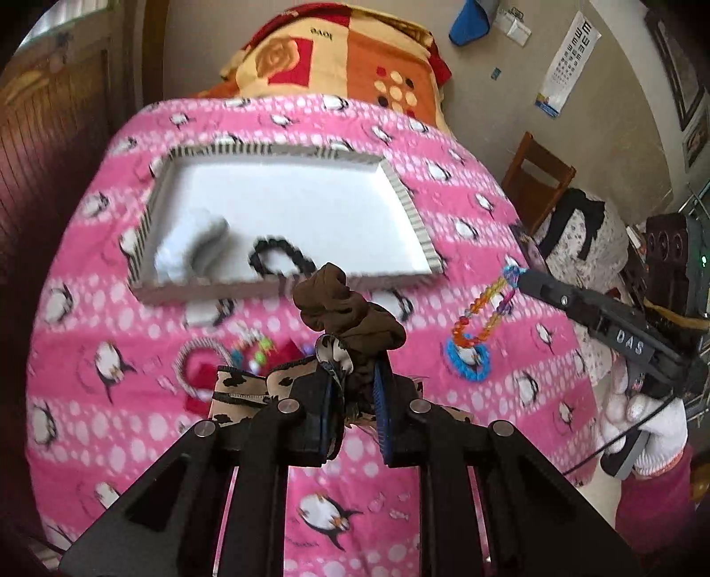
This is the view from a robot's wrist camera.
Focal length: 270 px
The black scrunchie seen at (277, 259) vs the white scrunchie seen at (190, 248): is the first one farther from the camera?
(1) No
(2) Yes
(2) Yes
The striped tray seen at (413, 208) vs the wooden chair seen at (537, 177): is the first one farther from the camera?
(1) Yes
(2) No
(2) No
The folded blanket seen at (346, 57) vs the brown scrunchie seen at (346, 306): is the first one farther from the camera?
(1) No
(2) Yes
(2) Yes
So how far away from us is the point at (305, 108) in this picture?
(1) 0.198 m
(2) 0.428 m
(2) 0.428 m
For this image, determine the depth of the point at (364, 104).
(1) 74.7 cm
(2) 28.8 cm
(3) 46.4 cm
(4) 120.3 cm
(3) 46.4 cm
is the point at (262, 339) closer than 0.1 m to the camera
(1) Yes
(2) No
(2) No
